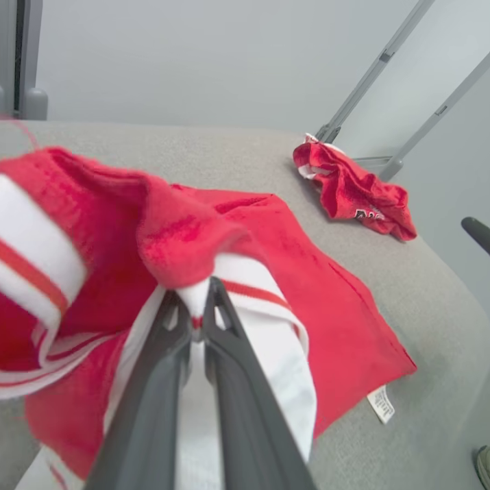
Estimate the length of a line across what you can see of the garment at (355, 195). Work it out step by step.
Real span ≈ 21.0 cm
Endpoints: (293, 158), (416, 233)
Span in pixels = √((416 - 293)² + (233 - 158)²) = 144 px
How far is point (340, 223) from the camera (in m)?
0.446
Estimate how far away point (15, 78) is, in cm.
58.4
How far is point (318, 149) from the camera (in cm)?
46.8
